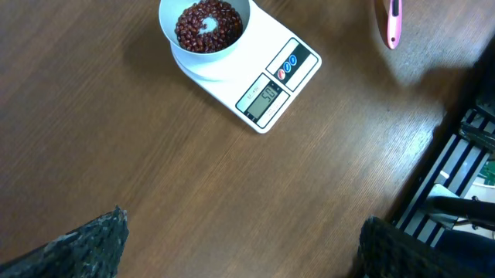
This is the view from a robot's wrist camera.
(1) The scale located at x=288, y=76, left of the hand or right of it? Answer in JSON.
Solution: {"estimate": "right"}
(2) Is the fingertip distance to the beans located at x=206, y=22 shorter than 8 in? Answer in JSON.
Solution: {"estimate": false}
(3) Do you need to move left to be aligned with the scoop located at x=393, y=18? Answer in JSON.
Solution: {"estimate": false}
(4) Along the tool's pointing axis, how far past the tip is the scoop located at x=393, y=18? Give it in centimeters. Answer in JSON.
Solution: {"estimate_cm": 37.3}
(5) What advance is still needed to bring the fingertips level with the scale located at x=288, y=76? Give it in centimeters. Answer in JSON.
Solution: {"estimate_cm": 31.6}
